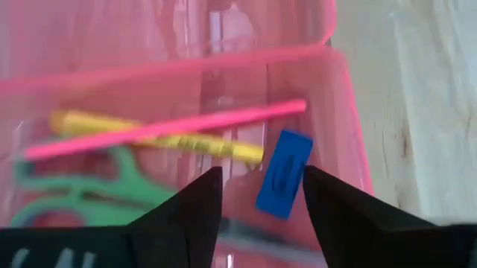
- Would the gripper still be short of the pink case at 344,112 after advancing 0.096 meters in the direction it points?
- nope
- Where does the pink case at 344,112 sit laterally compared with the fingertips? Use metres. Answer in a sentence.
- The sideways correction needed to align the end effector with the pink case at 344,112 is 0.051 meters right.
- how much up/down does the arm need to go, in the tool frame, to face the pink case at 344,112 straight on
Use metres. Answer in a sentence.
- Looking through the wrist camera, the vertical separation between the gripper's forward line and the pink case at 344,112 is 0.017 meters up.
